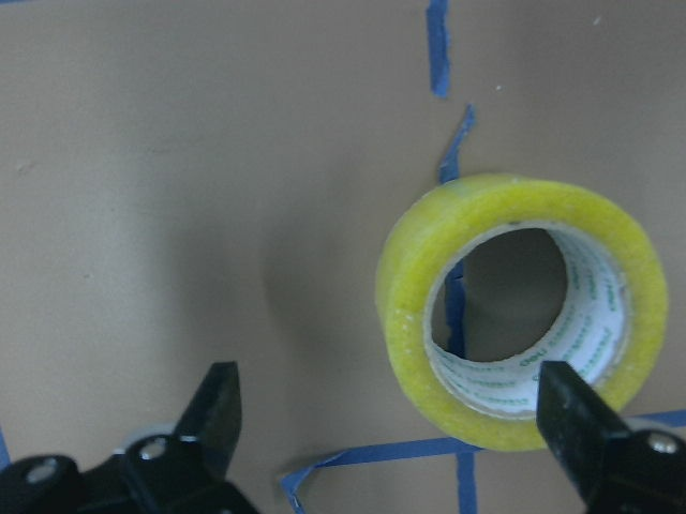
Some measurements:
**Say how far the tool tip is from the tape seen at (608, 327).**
The gap is 0.108 meters.

